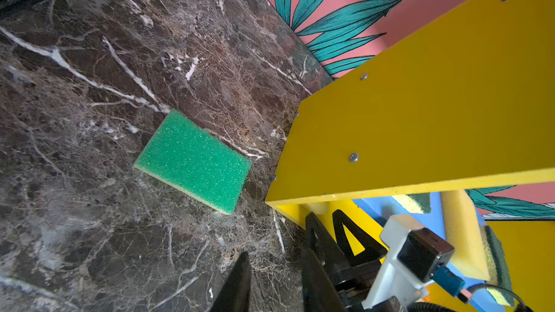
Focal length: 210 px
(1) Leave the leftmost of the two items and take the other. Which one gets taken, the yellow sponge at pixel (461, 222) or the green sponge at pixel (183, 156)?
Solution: the yellow sponge
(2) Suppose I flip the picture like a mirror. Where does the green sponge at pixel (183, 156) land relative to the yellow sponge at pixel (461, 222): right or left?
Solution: right
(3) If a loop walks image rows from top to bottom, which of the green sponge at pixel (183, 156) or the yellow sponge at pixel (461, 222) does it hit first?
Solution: the green sponge
